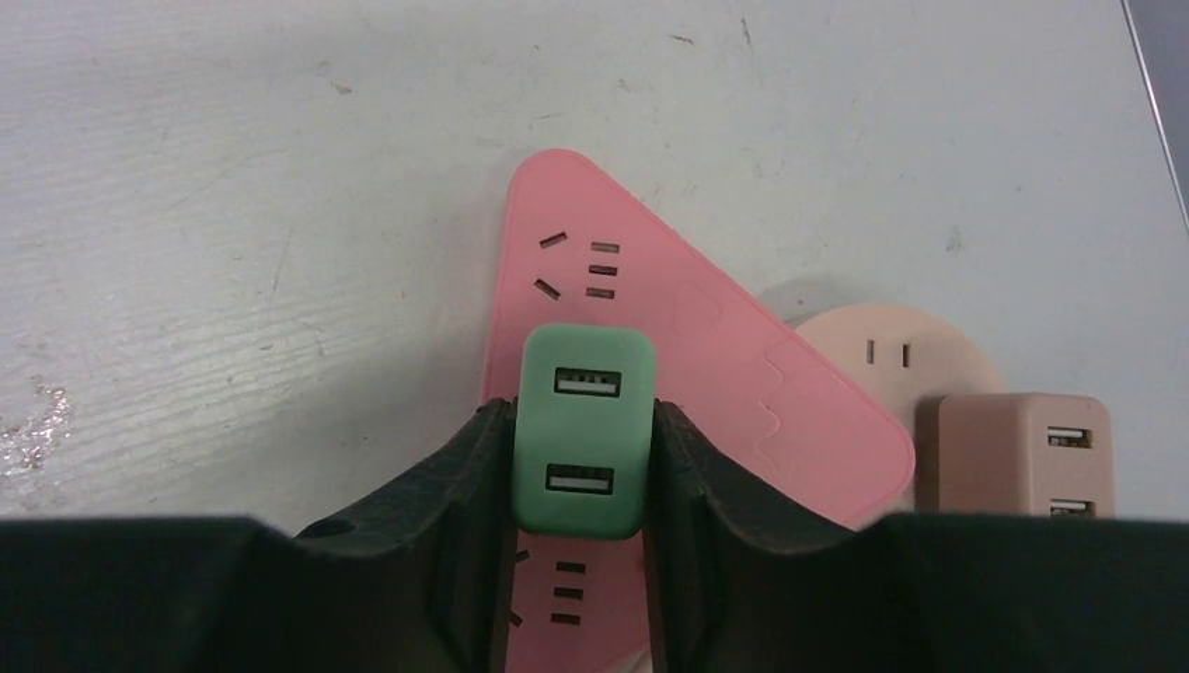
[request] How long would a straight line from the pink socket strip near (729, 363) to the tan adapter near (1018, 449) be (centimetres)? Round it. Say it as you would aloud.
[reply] eight centimetres
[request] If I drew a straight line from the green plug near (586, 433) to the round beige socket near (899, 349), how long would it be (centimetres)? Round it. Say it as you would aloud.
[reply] thirteen centimetres
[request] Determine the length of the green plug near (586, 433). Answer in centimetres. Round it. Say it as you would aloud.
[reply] four centimetres
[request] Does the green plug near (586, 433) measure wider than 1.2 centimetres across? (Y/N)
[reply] Y
